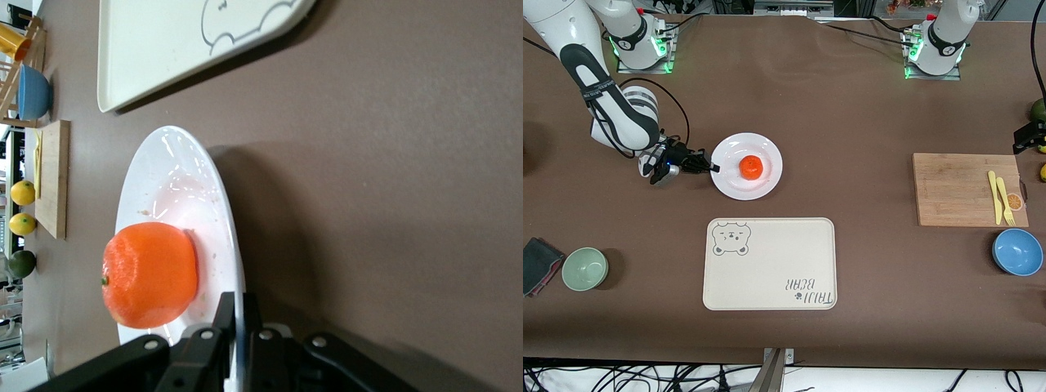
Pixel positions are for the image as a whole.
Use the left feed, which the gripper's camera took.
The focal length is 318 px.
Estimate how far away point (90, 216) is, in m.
0.494
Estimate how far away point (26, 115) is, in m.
0.759
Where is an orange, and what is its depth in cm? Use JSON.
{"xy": [149, 274], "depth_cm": 20.1}
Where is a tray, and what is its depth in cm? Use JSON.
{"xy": [156, 46], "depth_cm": 30.9}
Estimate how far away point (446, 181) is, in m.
0.119
